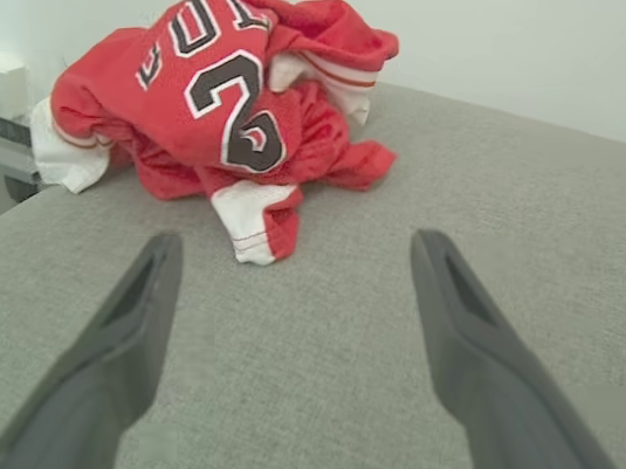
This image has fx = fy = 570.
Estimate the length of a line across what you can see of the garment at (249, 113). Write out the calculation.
Physical span ≈ 19.5 cm
Endpoints: (91, 49), (387, 170)
Span in pixels = √((387 - 91)² + (170 - 49)²) = 320 px
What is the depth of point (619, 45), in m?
0.613
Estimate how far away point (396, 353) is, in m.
0.250
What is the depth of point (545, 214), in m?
0.342
